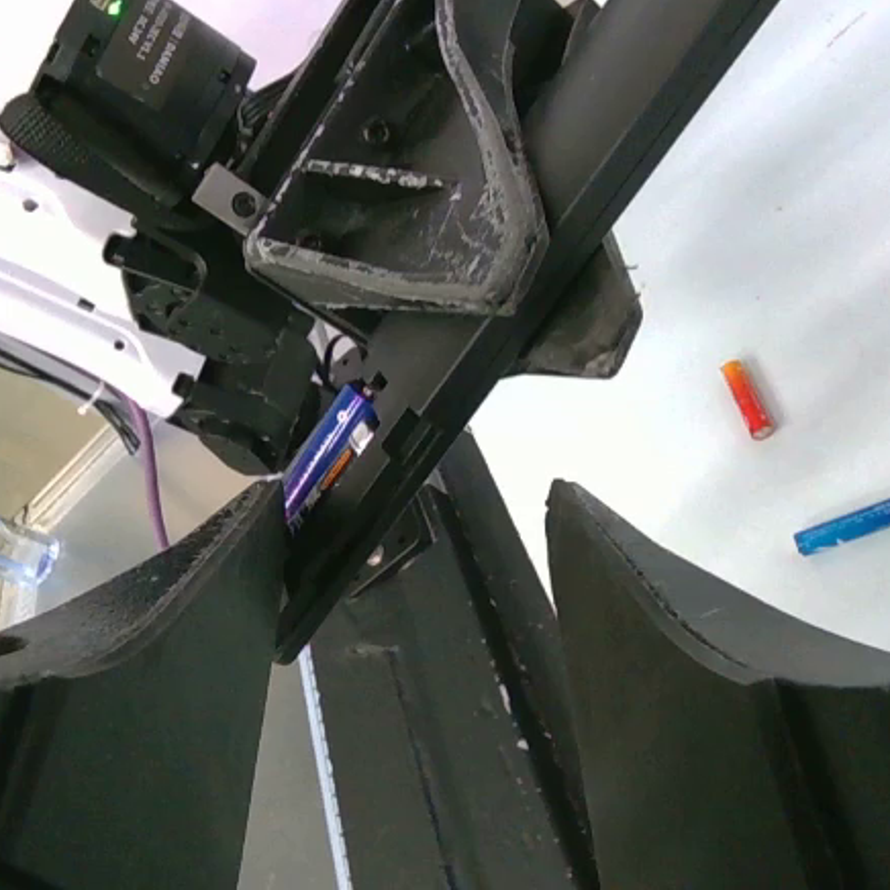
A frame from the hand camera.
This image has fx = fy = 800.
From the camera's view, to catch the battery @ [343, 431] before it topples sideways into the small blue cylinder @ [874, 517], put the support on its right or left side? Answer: right
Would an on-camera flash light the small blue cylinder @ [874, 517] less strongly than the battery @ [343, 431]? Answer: yes
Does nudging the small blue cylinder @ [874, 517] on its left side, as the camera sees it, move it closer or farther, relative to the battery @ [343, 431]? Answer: farther
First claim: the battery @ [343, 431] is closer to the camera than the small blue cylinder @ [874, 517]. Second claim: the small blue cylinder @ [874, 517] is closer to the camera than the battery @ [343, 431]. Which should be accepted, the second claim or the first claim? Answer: the first claim
